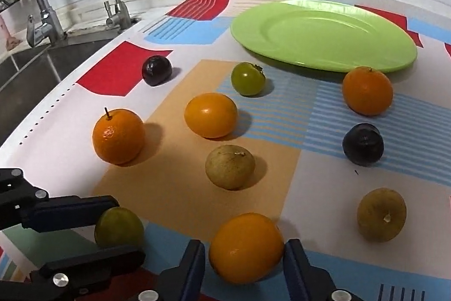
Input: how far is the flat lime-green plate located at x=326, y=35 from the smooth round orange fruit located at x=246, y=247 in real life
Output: 0.273 meters
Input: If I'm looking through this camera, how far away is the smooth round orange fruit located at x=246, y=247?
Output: 0.107 meters
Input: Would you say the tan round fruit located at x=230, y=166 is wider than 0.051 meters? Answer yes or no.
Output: no
